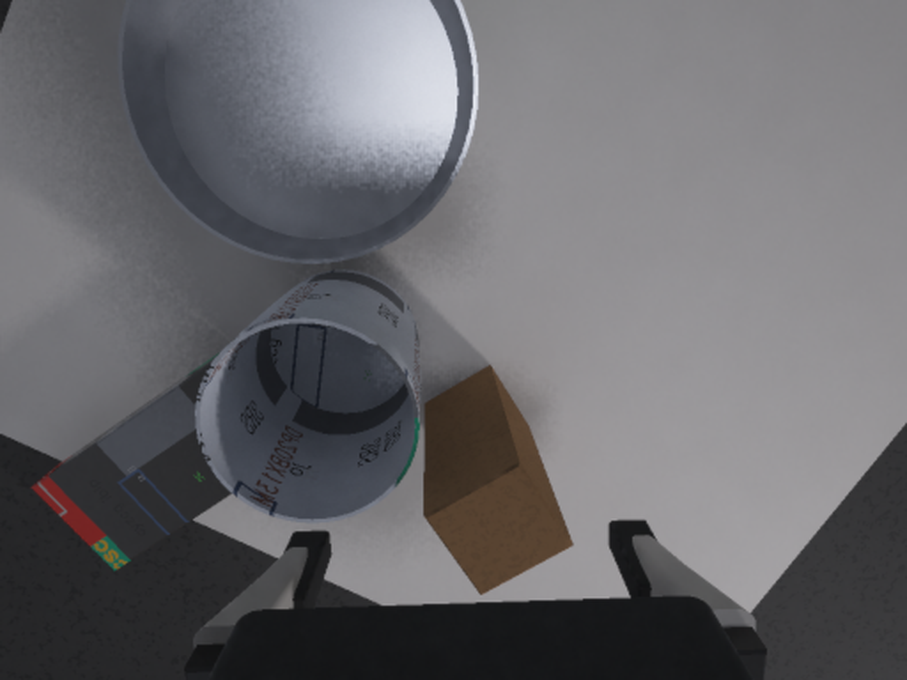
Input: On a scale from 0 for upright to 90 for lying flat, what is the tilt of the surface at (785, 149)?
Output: 90 deg
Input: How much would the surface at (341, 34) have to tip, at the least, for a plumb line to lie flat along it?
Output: 90 deg
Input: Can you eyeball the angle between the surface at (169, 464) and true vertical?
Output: 90 deg
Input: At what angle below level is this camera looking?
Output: 74 deg
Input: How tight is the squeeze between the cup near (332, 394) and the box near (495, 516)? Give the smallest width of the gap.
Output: 1 cm
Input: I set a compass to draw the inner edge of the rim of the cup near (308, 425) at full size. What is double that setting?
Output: 6 cm
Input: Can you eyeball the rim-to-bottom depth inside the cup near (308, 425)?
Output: 7 cm
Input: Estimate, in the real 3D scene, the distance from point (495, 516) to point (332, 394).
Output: 9 cm
